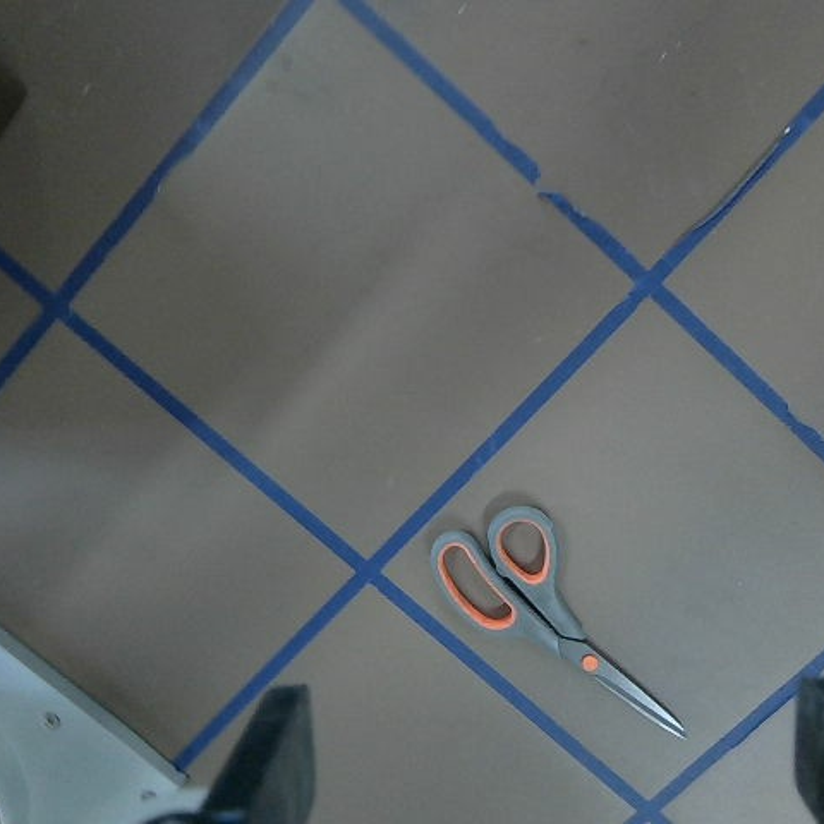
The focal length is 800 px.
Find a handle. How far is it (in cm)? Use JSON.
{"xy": [517, 618], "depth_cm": 47.6}
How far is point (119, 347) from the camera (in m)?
0.461
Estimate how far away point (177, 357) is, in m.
0.461
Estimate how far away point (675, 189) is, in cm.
43.3
